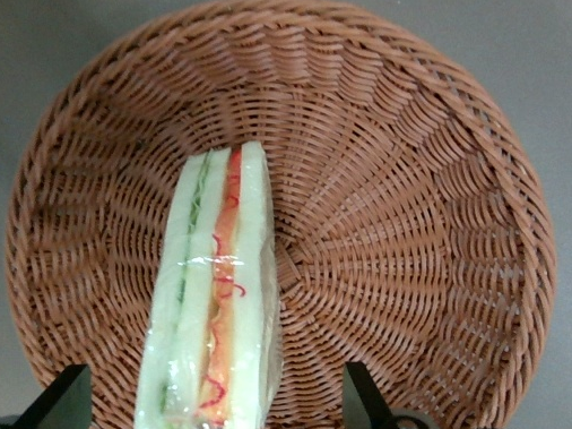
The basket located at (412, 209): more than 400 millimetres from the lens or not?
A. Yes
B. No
B. No
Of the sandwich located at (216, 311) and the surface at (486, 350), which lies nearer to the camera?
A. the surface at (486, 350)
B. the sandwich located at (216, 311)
B. the sandwich located at (216, 311)
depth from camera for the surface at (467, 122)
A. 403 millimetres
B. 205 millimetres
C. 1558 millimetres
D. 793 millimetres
B. 205 millimetres
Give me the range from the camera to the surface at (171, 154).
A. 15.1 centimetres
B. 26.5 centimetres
B. 26.5 centimetres
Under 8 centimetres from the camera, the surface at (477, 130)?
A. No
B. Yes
A. No
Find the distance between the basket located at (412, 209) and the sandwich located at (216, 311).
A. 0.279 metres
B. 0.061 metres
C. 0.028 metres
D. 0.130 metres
D. 0.130 metres
